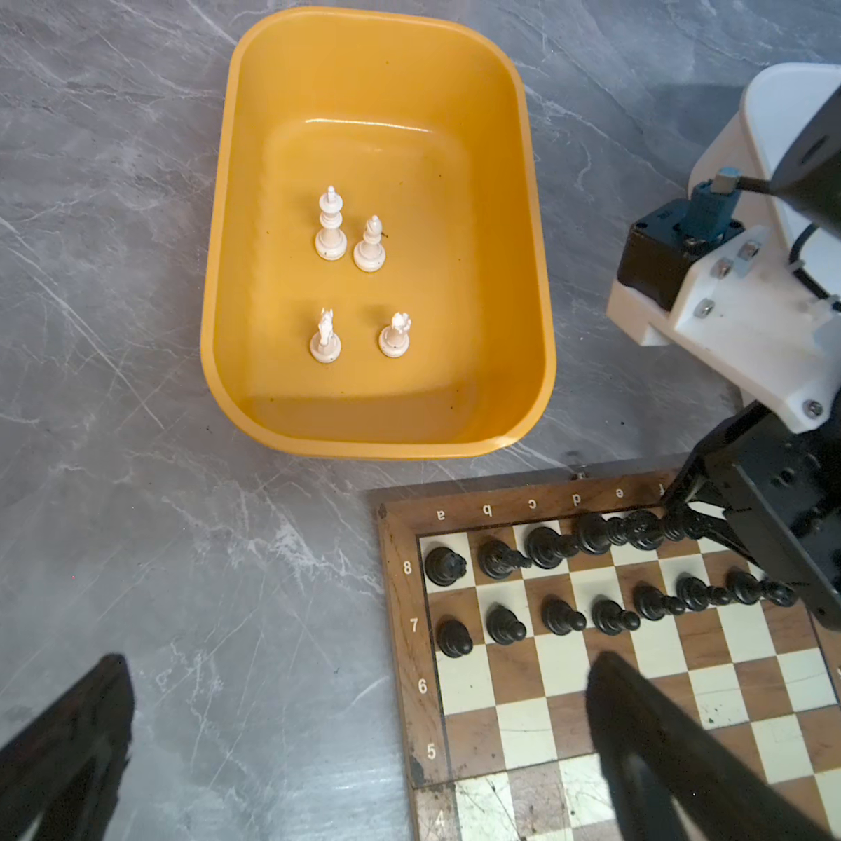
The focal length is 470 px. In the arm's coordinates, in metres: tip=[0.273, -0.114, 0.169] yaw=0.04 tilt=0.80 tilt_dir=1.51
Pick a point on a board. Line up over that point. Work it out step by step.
Board: at (750, 667)
Spot straight below the gripper: (326, 622)
Gap right in the image ≈ 0.217 m
Gap up in the image ≈ -0.022 m
Image right, in the arm's axes = (cos(yaw), sin(yaw)) = (cos(0.04), sin(0.04)) = (0.999, 0.040)
Image up, in the arm's axes = (-sin(yaw), cos(yaw)) = (-0.040, 0.999)
Move = gap right × image right + gap up × image up = 0.217 × (0.999, 0.040) + (-0.022) × (-0.040, 0.999) = (0.218, -0.013) m
New position = tip + move = (0.273, -0.114) + (0.218, -0.013) = (0.491, -0.127) m
Length of the move = √(0.218² + (-0.013)²) = 0.218 m
Lined up before the move (within 0.02 m)? 0.218 ≥ 0.02, so no
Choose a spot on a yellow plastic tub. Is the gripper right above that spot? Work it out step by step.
Yellow plastic tub: at (372, 103)
Spot straight below the gripper: (326, 622)
Gap right in the image ≈ 0.023 m
Gap up in the image ≈ 0.300 m
Image right, in the arm's axes = (cos(yaw), sin(yaw)) = (cos(0.04), sin(0.04)) = (0.999, 0.040)
Image up, in the arm's axes = (-sin(yaw), cos(yaw)) = (-0.040, 0.999)
Move = gap right × image right + gap up × image up = 0.023 × (0.999, 0.040) + 0.300 × (-0.040, 0.999) = (0.011, 0.301) m
New position = tip + move = (0.273, -0.114) + (0.011, 0.301) = (0.284, 0.187) m
Length of the move = √(0.011² + 0.301²) = 0.301 m
Lined up (within 0.02 m)? 0.301 ≥ 0.02, so no
